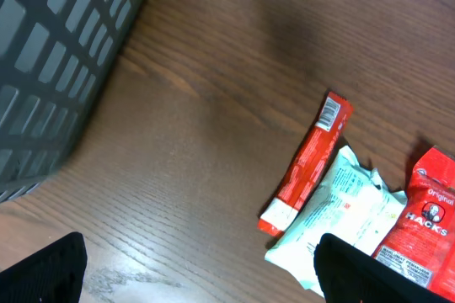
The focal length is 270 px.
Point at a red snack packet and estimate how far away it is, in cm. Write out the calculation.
Location: (303, 173)
Endpoints: (269, 233), (344, 98)
Apparent size = √((344 - 269)² + (233 - 98)²) = 154 px
Physical size ≈ 15.5 cm
Distance from the camera = focal length × physical size / apparent size = 270 × 15.5 / 154 = 27.2 cm
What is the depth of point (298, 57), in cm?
28.6
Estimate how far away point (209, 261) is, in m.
0.275
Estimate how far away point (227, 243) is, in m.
0.276
